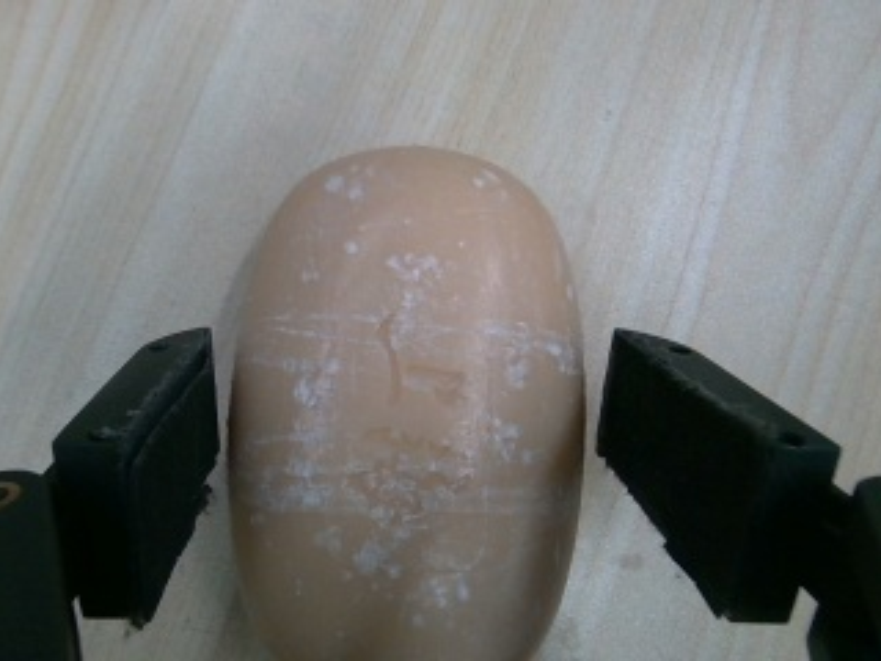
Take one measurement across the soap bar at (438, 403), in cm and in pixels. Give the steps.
Real span ≈ 5.1 cm
Edge pixels: (232, 403), (582, 403)
Span in the image = 582 - 232 = 350 px
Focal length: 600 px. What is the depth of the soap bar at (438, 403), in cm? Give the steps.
Depth = focal length · real span / span in the image = 600 · 5.1 / 350 = 8.7 cm
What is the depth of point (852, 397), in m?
0.117
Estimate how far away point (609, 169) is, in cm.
12.2
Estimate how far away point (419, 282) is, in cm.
9.4
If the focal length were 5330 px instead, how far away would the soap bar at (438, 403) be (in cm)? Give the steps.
Depth = focal length · real span / span in the image = 5330 · 5.1 / 350 = 77.7 cm
